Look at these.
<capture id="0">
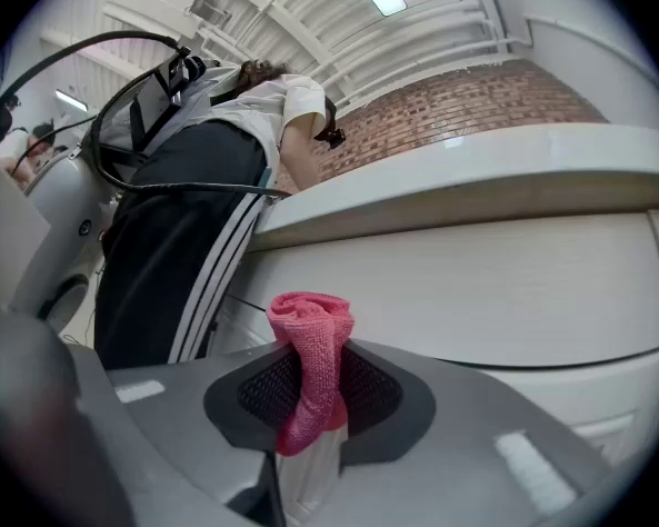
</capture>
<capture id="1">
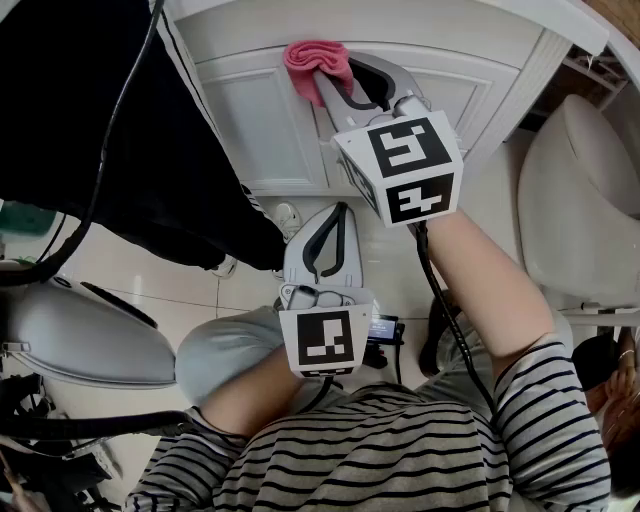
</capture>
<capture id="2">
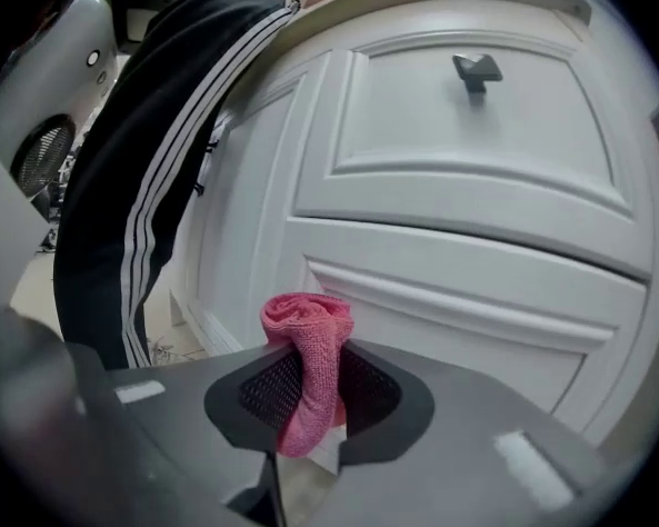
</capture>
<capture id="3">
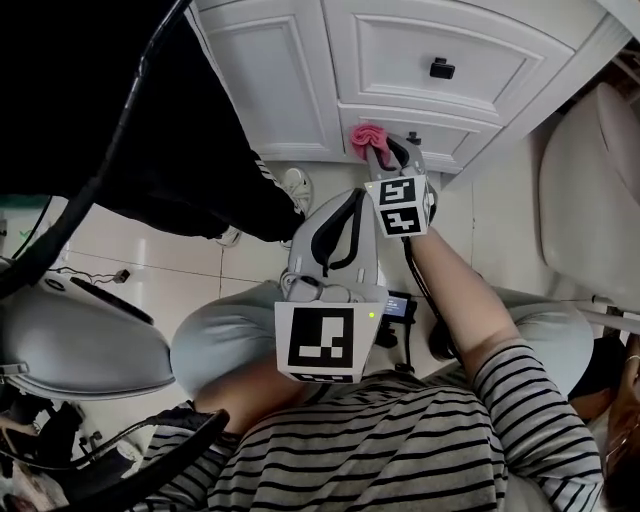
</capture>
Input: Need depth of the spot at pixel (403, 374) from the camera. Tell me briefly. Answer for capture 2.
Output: Around 6.2 centimeters.
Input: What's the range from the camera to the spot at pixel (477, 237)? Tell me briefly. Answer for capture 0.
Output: Depth: 9.4 centimeters.
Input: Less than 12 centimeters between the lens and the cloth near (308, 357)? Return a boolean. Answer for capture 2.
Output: True
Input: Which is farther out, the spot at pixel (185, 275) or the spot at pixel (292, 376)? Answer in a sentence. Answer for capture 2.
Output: It would be the spot at pixel (185, 275).
